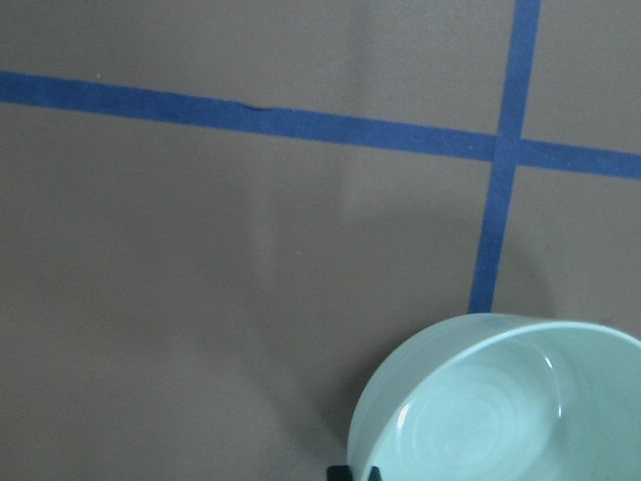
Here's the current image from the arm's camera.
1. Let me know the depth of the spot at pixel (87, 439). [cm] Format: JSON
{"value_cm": 17.4}
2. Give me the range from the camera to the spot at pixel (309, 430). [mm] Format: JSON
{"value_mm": 184}
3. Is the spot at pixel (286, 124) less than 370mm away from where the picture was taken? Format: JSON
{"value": true}
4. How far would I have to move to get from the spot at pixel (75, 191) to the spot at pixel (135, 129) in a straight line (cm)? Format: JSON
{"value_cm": 2.9}
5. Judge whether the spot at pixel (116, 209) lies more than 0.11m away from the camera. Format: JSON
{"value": true}
